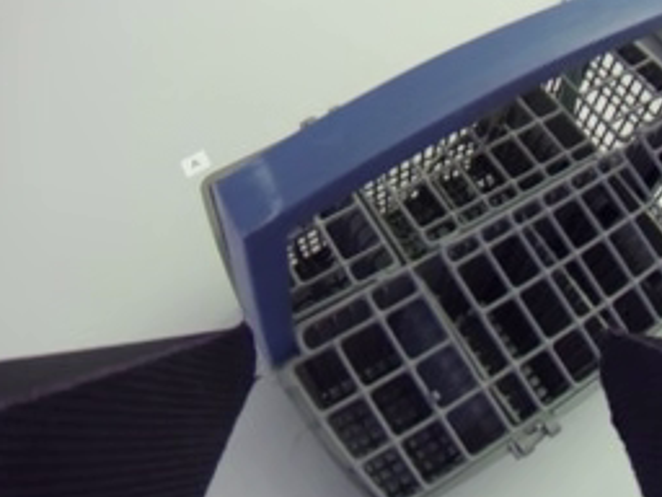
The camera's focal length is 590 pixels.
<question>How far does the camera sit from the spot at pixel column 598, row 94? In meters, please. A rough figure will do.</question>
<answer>About 0.25 m from the camera.</answer>
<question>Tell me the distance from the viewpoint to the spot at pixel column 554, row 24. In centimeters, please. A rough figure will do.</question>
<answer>13 cm.</answer>
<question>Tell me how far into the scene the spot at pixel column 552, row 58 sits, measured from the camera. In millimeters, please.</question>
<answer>Maybe 126 mm.</answer>
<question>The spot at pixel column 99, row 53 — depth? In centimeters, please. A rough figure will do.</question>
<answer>Close to 44 cm.</answer>
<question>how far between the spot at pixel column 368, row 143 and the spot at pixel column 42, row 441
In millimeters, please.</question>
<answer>approx 91 mm</answer>
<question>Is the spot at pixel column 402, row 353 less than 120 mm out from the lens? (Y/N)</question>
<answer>N</answer>
